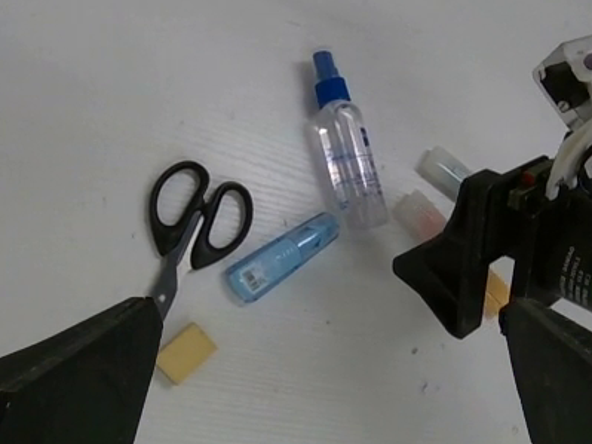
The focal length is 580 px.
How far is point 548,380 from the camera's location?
0.376 feet

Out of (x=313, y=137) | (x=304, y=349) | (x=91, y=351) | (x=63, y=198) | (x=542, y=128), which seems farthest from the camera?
(x=542, y=128)

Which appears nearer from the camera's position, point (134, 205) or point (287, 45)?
point (134, 205)

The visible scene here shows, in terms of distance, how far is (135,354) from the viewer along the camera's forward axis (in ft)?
0.454

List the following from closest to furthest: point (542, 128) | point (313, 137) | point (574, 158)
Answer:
point (574, 158)
point (313, 137)
point (542, 128)

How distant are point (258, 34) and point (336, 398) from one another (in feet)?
0.835

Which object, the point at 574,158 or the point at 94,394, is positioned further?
the point at 574,158

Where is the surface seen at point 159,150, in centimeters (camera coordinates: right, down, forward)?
(-8.4, -4.4, 37.4)

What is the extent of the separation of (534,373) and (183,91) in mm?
314

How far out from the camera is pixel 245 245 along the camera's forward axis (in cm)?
38.2

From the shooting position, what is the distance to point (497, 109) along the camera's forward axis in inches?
18.73

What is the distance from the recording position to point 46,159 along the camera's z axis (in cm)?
35.1

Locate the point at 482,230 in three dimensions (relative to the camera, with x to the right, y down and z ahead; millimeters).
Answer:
(96, 4, 292)

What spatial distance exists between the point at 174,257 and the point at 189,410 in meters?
0.092

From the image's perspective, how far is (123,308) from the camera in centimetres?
13.8

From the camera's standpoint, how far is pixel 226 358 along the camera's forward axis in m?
0.364

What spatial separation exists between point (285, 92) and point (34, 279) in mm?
199

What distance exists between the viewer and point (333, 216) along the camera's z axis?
1.307 feet

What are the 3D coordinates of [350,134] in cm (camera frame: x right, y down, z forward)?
(3.8, -5.9, 39.4)

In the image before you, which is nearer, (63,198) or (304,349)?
(63,198)

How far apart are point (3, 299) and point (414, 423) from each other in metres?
0.271

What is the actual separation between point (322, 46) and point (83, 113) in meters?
0.172

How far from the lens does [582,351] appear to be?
9.8cm
